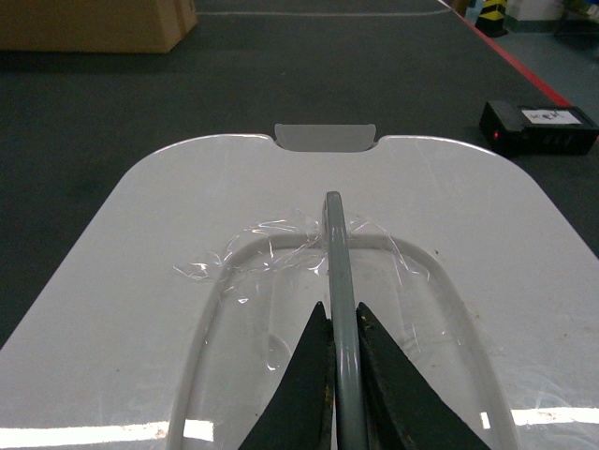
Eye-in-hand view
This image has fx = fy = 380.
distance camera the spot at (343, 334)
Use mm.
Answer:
84 mm
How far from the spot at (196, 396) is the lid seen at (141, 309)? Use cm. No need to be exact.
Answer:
4 cm
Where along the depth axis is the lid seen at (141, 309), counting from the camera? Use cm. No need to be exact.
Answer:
14 cm
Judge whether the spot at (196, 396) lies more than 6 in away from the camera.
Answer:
no
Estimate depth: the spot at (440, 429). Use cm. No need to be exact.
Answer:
6 cm
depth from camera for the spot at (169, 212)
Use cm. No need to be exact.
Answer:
18 cm
